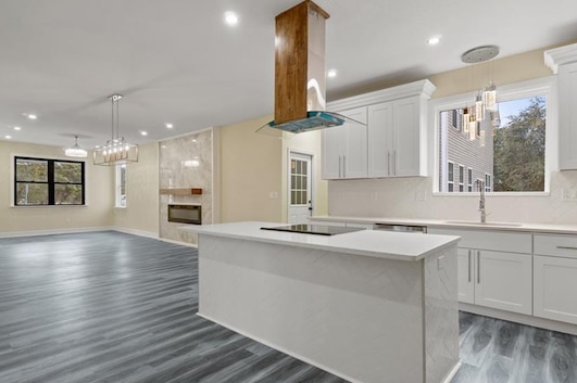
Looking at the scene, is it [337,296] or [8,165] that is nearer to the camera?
[337,296]

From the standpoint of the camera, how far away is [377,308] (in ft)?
6.39

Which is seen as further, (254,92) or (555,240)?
(254,92)

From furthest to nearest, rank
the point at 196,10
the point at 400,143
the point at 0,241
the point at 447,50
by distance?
the point at 0,241 > the point at 400,143 > the point at 447,50 > the point at 196,10

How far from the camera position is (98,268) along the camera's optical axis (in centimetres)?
511

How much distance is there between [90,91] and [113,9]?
250cm

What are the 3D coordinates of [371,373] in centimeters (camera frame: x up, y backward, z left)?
(-116, -198, -52)

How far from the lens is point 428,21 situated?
9.33 feet

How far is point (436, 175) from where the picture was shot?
401cm

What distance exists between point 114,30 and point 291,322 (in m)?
3.07

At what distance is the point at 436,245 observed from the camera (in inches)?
76.5

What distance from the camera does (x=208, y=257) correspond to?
3.13 meters

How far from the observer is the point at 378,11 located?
270cm

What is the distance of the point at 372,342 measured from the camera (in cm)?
197

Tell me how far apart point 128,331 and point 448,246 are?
2.74 metres

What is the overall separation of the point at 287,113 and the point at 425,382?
6.87 feet

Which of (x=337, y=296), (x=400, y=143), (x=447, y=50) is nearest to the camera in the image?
(x=337, y=296)

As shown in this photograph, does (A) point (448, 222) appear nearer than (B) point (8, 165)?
Yes

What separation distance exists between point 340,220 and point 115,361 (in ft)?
9.12

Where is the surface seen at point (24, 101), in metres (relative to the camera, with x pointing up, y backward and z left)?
(1.47, -5.10, 4.30)

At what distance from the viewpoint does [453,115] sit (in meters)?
4.04

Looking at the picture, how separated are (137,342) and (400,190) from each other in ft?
11.4

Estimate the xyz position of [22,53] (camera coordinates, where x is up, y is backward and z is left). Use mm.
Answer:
(1492, -3402, 2883)
